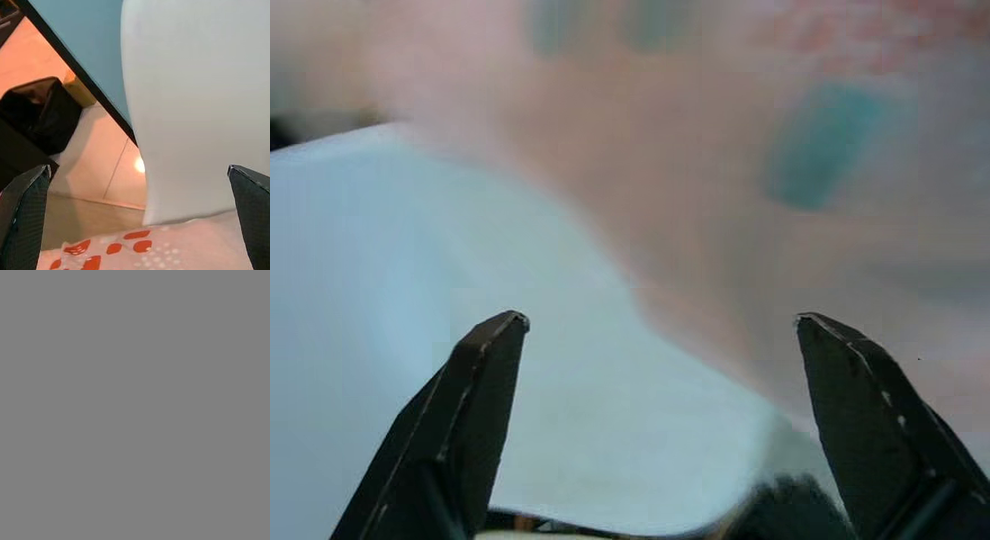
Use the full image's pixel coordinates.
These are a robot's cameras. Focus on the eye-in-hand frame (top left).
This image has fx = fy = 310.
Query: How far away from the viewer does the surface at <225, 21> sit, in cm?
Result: It's about 32.1 cm away.
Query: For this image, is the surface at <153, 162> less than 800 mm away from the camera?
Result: Yes
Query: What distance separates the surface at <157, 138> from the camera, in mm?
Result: Roughly 437 mm.
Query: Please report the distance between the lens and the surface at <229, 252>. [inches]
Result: 13.0 in, roughly.
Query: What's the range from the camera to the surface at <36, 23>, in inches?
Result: 18.3 in or so.
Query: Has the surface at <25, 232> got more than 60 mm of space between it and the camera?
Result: Yes
